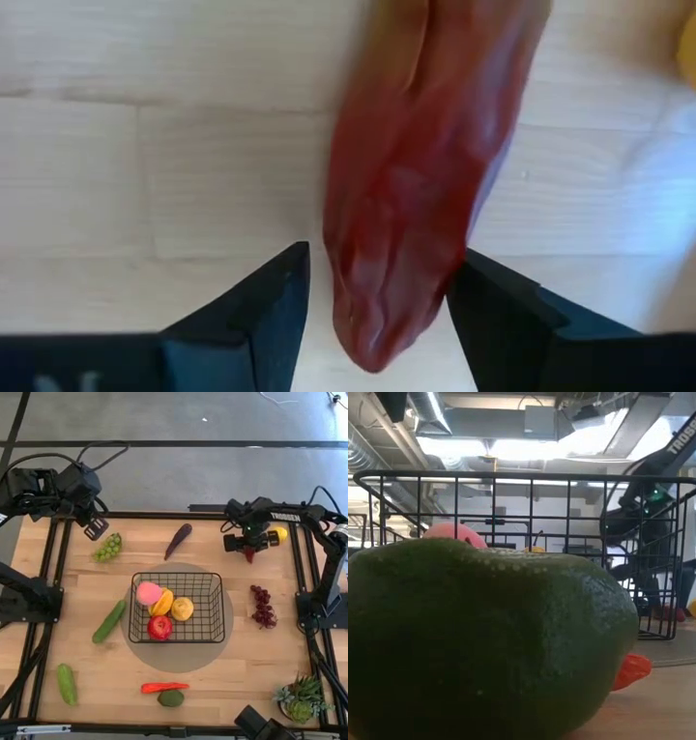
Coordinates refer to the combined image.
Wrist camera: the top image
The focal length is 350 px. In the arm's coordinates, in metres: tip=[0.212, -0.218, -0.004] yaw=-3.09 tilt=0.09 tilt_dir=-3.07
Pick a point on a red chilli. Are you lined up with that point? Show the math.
Red chilli: at (419, 164)
Spot straight below the gripper: (380, 252)
Offset right in the picture ≈ 0.007 m
Offset up in the picture ≈ 0.033 m
Picture right, in the arm's axes = (cos(yaw), sin(yaw)) = (cos(-3.09), sin(-3.09)) = (-0.999, -0.052)
Picture up, in the arm's axes = (-sin(yaw), cos(yaw)) = (0.052, -0.999)
Move = offset right · picture right + offset up · picture up = 0.007 · (-0.999, -0.052) + 0.033 · (0.052, -0.999) = (-0.005, -0.033) m
Goal = tip + move = (0.212, -0.218) + (-0.005, -0.033) = (0.207, -0.251) m
Length of the move = √((-0.005)² + (-0.033)²) = 0.033 m
Lined up (within 0.02 m)? 0.033 ≥ 0.02, so no
